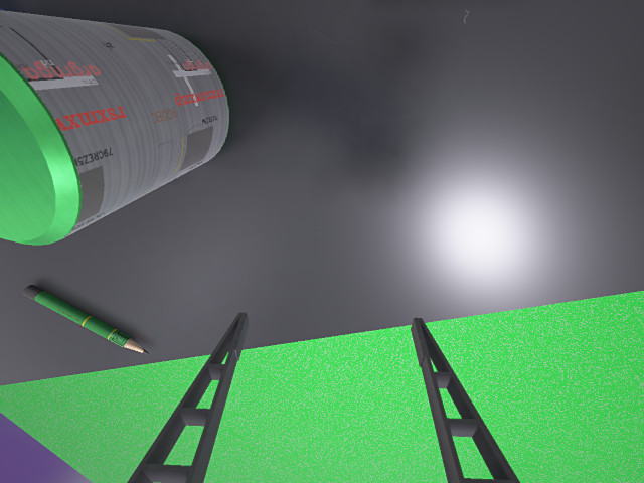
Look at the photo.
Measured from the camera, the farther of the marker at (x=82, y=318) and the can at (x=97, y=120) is the marker.
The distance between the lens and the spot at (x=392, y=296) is twenty-two centimetres.
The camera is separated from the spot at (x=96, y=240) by twenty-six centimetres.
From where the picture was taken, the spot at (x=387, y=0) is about fourteen centimetres away.
